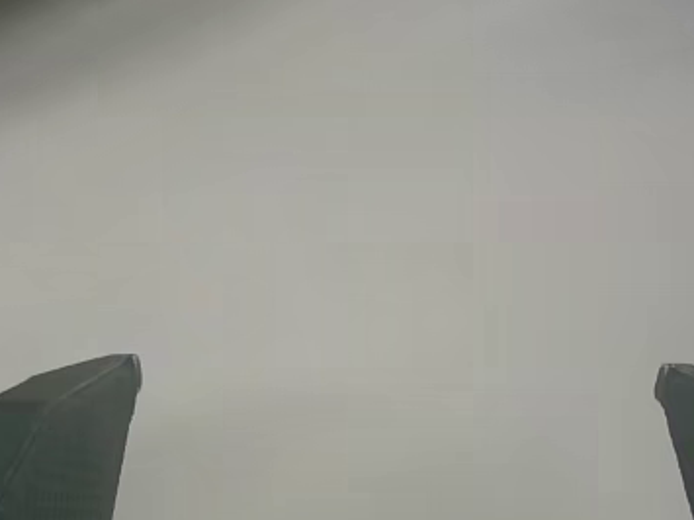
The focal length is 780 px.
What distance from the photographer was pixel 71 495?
75 millimetres

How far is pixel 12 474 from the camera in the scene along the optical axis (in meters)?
0.064

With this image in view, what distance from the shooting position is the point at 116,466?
9.0 centimetres

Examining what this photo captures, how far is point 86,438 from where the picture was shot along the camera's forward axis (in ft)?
0.266

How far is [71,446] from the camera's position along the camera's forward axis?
0.077 metres
